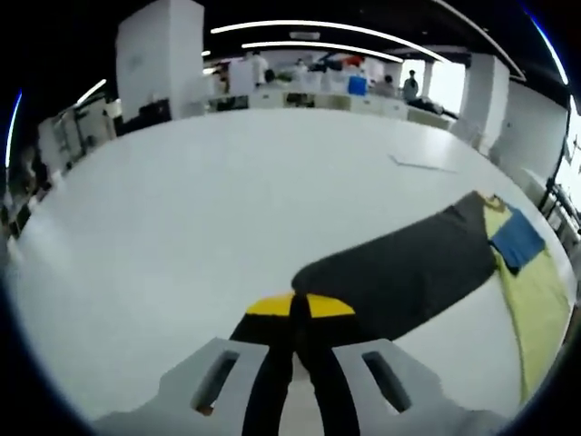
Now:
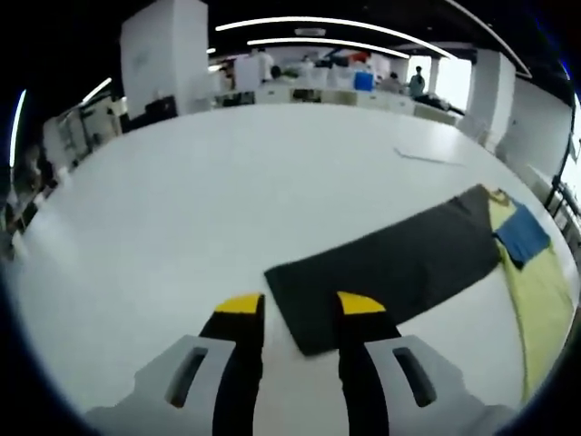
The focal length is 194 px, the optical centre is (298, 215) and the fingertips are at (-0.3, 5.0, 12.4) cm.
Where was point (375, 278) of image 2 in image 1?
[373, 288]
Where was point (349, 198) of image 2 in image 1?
[345, 206]
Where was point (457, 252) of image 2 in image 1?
[454, 261]
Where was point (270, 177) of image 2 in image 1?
[265, 185]
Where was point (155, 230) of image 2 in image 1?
[151, 237]
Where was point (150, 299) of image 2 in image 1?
[150, 306]
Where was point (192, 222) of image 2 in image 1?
[188, 229]
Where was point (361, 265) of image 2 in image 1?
[359, 275]
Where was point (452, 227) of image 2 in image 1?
[448, 235]
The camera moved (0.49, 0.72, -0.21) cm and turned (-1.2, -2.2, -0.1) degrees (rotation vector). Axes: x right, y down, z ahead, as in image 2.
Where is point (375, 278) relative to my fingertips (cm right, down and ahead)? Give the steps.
Match in image 1: (373, 288)
Lens distortion: small
Without the rotation = (373, 288) rotated by (1.2, 2.2, 0.1) degrees = (381, 285)
Parallax in y = 285 - 278 = 7 px, too small to triangulate
Depth ≈ 16.8 cm
Right of the camera ≈ 7.4 cm
Down from the camera ≈ 6.0 cm
From the fingertips = (right, down, depth) - fingertips = (7.4, 6.0, 16.8) - (-0.3, 5.0, 12.4) = (7.7, 1.0, 4.4) cm
If I closed now, would that point be between the fingertips? no
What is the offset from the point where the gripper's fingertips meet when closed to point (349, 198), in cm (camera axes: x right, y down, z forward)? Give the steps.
Match in image 1: (345, 206)
Lens distortion: small
Without the rotation = (345, 206) rotated by (1.2, 2.2, 0.1) degrees = (353, 202)
Parallax in x = 353 - 349 = 4 px, too small to triangulate
Depth ≈ 26.3 cm
Right of the camera ≈ 7.1 cm
Down from the camera ≈ -2.4 cm
From the fingertips = (right, down, depth) - fingertips = (7.1, -2.4, 26.3) - (-0.3, 5.0, 12.4) = (7.4, -7.4, 13.9) cm
If I closed now, would that point be between the fingertips? no
